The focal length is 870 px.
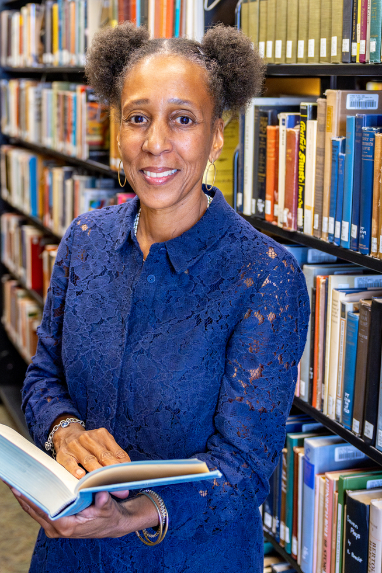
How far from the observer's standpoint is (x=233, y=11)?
7.96ft

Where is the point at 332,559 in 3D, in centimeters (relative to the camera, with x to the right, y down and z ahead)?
(31, 61, 198)

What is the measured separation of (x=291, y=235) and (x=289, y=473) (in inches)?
23.3

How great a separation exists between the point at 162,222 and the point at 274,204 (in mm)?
682

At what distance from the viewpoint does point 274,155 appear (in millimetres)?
2097

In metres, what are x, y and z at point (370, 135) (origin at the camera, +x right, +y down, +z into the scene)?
(0.35, -0.30, 1.70)

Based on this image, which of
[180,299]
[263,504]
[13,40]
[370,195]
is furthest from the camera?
[13,40]

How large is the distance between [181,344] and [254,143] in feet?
3.11

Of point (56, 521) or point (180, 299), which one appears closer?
point (56, 521)

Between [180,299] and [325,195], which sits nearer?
[180,299]

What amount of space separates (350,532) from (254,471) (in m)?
0.68

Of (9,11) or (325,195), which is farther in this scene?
(9,11)

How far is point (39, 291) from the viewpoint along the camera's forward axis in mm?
4271

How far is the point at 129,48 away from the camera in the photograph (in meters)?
1.57

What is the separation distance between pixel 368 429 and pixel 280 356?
545 millimetres

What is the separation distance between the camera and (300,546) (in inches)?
83.1

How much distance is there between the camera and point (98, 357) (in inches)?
57.1

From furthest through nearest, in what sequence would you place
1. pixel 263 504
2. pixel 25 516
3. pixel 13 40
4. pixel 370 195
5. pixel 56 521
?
pixel 13 40
pixel 25 516
pixel 263 504
pixel 370 195
pixel 56 521

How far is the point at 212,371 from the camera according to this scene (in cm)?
137

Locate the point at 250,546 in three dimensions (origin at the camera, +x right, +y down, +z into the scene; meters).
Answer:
(0.10, 0.42, 1.45)

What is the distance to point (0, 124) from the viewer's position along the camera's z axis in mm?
4941

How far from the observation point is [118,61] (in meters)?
1.59

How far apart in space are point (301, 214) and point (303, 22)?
43 cm
